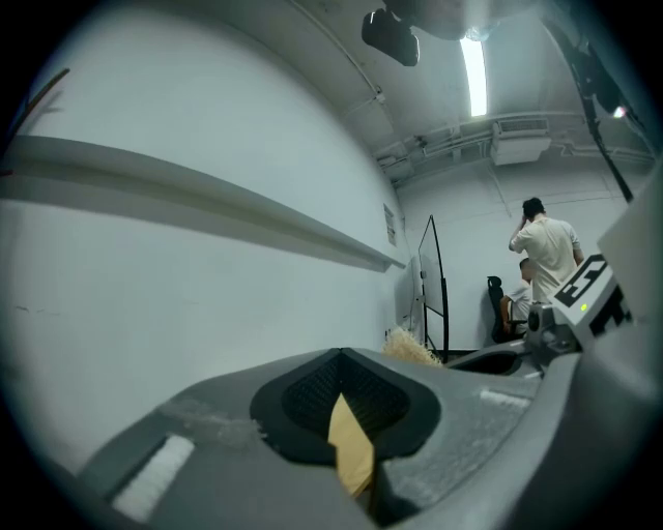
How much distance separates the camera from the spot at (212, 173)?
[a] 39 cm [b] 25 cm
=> [a]
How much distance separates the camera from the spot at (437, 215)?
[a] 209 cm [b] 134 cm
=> [a]
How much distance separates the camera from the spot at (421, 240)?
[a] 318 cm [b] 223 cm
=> [b]
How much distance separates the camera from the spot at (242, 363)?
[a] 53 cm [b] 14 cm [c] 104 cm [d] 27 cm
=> [a]
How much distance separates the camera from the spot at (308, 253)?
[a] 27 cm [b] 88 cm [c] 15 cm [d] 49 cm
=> [b]
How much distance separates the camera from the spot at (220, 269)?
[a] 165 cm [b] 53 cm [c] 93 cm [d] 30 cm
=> [b]
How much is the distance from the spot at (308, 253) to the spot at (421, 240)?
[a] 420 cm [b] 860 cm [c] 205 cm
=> [c]
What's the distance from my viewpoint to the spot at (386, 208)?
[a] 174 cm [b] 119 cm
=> [a]
